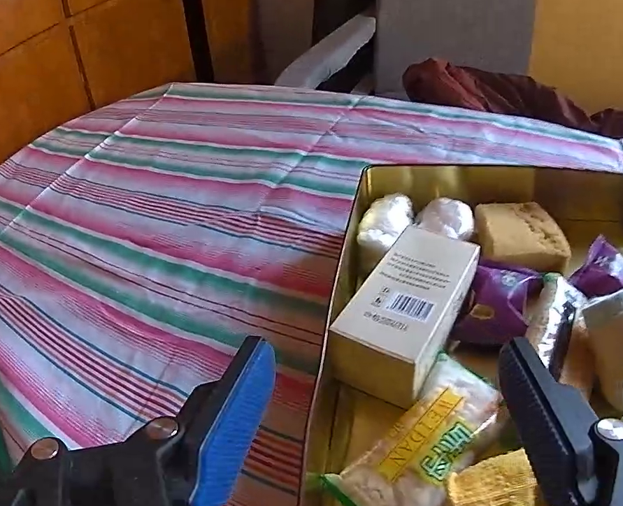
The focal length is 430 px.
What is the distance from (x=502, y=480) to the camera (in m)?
0.138

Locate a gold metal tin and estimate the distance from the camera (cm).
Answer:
[535,177], 30.5 cm

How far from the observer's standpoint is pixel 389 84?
98.9 cm

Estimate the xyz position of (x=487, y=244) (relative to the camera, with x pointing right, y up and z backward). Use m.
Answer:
(0.118, 0.005, -0.271)

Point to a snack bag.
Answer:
(431, 453)

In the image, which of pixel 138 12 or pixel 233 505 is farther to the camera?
pixel 138 12

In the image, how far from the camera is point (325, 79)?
728mm

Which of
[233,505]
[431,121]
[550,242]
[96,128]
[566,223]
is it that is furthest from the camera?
[96,128]

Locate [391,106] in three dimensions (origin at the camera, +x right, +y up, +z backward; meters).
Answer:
(0.096, 0.182, -0.506)

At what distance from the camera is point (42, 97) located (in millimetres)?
669

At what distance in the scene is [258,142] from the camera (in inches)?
19.00

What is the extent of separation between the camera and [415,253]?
24.9 cm

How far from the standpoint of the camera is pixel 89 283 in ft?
1.141

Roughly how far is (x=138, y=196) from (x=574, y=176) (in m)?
0.424

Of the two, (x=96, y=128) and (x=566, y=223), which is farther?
(x=96, y=128)

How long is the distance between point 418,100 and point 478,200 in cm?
28.2

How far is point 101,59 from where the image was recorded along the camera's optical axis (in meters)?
0.780

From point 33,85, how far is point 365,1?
812 mm

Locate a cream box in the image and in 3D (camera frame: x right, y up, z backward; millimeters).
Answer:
(406, 313), at (48, -32, -216)

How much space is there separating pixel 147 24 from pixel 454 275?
38.25 inches
